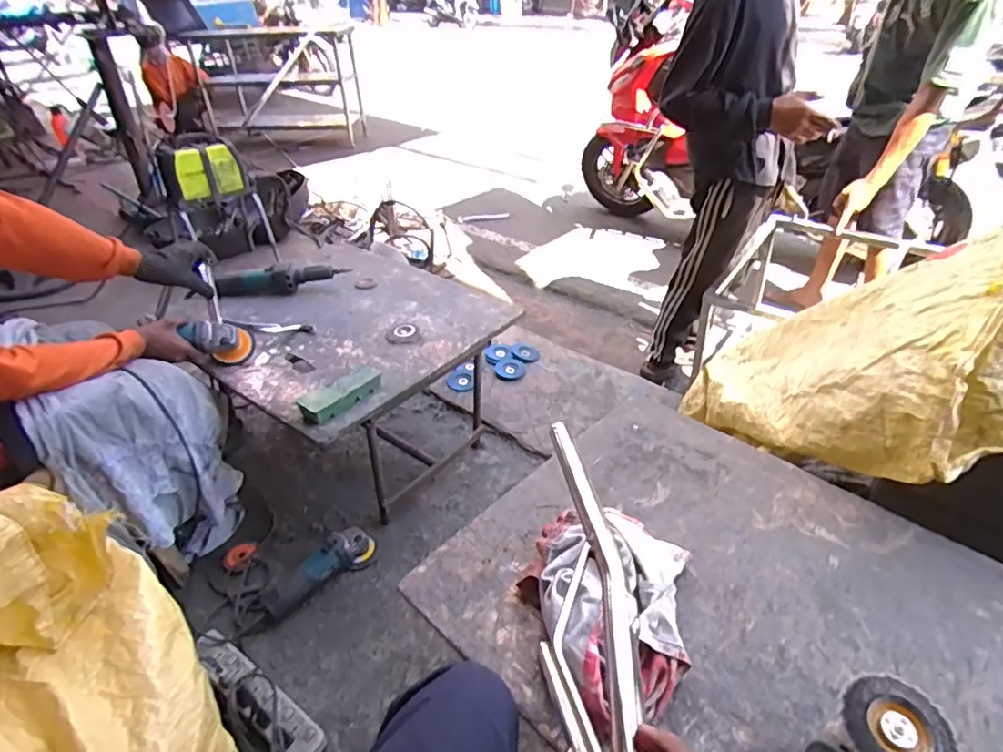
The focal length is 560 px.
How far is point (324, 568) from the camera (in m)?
1.21
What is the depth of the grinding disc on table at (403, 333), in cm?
139.7
